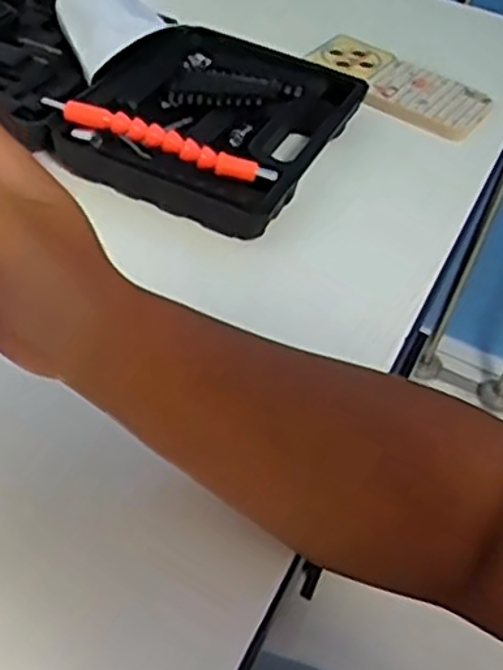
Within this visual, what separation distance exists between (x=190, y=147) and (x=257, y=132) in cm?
10.1

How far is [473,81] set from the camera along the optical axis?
1.017m

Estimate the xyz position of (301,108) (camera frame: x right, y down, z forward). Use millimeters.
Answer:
(39, -176, 615)

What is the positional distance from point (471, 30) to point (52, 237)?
76.6 centimetres

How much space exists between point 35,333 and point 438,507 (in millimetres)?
180

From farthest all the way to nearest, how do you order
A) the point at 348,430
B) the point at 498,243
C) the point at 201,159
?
the point at 498,243 > the point at 201,159 > the point at 348,430

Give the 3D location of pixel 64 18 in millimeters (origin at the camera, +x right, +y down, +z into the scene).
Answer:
(-155, -261, 638)

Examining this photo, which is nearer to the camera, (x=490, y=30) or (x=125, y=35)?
(x=125, y=35)

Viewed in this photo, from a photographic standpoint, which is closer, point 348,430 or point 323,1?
point 348,430

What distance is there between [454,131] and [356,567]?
41.8cm

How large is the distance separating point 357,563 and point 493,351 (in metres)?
1.080

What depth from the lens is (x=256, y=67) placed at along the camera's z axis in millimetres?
653

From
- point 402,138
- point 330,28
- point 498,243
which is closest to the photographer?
point 402,138

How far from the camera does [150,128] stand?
20.92 inches

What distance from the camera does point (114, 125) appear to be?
0.536 m

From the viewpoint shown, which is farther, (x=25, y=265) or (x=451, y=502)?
(x=451, y=502)

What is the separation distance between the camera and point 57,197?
289mm

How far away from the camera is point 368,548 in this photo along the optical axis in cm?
35.5

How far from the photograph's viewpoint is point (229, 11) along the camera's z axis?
3.531 feet

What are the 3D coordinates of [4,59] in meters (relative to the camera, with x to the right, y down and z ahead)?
(-0.199, -0.222, 0.619)

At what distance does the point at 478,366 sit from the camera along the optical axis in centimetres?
141.5

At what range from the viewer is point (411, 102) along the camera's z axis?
680 millimetres
